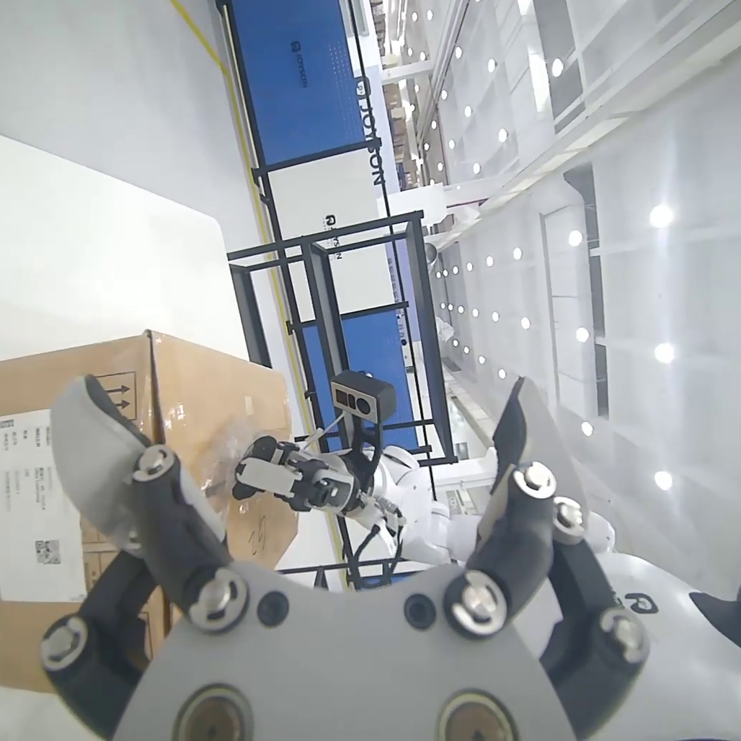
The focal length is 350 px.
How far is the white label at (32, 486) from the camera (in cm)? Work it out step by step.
Real size: about 13.0 cm
Endpoints: (26, 412), (43, 602)
Apparent size = sqrt((43 - 26)^2 + (602 - 412)^2) = 191 px
Distance = focal length * real size / apparent size = 350 * 13.0 / 191 = 23.8 cm
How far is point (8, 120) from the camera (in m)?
0.890
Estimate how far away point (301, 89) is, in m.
2.880
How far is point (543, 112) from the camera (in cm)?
377.5
